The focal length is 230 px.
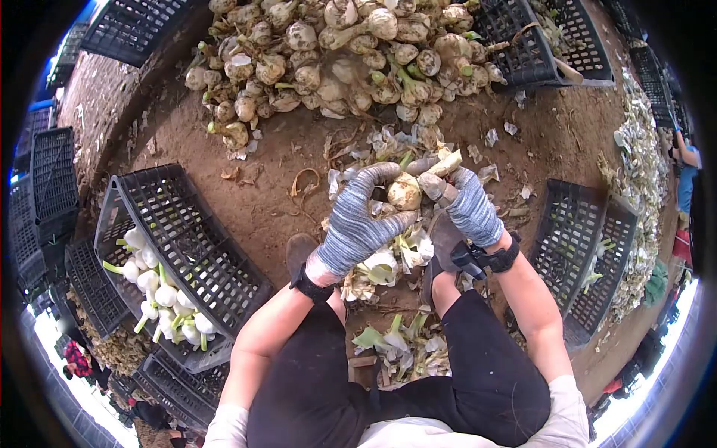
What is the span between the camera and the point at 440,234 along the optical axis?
0.477 m

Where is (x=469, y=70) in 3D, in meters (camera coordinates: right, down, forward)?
(0.164, -0.230, 0.248)

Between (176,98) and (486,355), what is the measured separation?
0.866 meters

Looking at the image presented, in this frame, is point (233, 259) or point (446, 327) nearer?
point (446, 327)

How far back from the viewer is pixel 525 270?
9.92 inches

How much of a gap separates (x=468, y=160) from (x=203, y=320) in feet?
2.324

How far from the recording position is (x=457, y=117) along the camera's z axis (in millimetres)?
434

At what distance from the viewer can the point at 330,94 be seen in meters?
0.361

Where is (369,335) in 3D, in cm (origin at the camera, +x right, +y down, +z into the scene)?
(3.4, 30.3, 59.4)

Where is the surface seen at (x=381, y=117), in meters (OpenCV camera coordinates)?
(0.049, -0.223, 0.428)

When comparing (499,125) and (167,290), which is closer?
(167,290)

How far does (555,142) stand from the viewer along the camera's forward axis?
0.430m

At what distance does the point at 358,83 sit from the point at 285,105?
0.489ft

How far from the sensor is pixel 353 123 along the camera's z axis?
1.467 ft

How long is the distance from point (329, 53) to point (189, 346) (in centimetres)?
79.6

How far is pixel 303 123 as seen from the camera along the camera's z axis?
44.5cm

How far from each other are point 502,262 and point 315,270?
24.4 centimetres

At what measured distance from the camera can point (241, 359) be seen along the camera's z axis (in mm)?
258

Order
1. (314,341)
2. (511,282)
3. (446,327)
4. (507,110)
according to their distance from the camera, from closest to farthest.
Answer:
(511,282) < (314,341) < (446,327) < (507,110)

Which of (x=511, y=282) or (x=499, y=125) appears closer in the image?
(x=511, y=282)

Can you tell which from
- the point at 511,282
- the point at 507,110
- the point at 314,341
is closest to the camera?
the point at 511,282

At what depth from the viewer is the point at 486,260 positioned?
277mm

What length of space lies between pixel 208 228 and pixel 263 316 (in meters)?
0.335
